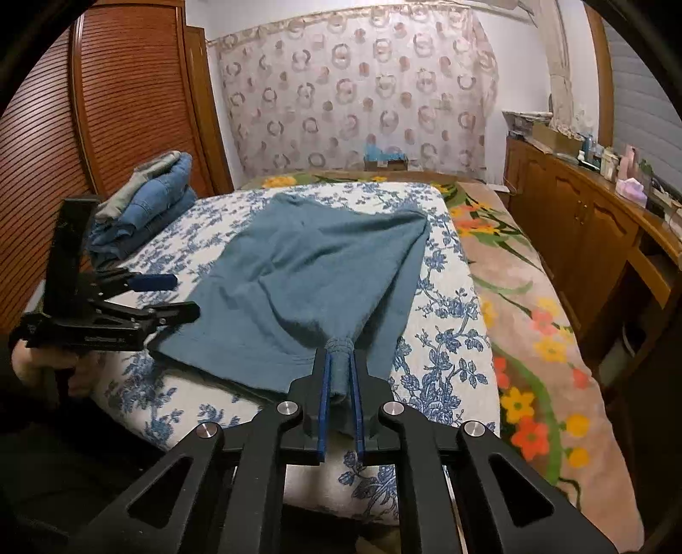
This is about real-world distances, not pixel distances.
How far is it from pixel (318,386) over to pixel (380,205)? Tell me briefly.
approx 36.5 cm
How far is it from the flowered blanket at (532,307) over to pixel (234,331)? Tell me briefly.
approx 66.4 cm
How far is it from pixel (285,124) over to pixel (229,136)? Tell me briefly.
approx 55.9 cm
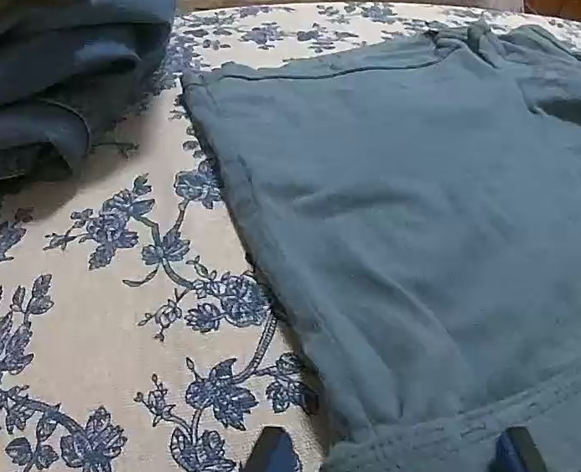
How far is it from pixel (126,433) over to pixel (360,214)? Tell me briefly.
approx 11.2 cm
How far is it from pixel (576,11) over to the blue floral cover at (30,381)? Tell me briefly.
approx 222.8 cm
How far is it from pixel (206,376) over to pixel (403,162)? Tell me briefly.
approx 12.5 cm
